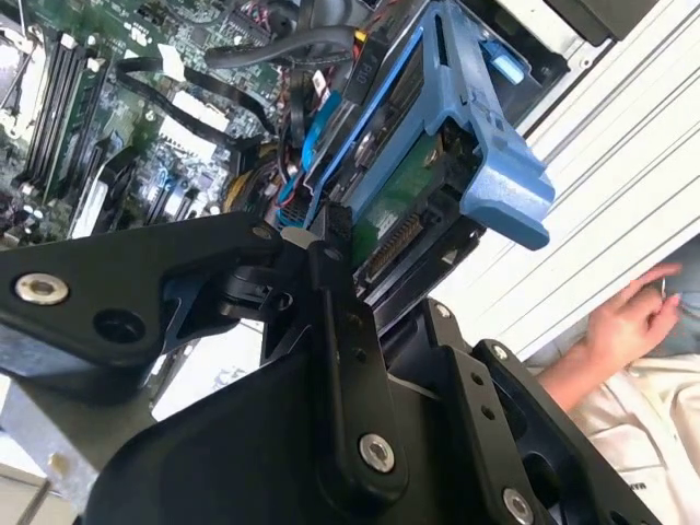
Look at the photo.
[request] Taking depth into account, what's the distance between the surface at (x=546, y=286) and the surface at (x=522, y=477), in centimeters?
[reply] 43.6
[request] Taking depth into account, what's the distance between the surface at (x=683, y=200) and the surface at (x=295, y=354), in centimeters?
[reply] 46.4
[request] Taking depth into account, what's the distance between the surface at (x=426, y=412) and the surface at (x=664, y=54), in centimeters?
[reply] 39.1
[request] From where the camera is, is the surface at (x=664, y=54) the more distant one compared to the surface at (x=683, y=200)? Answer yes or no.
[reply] no
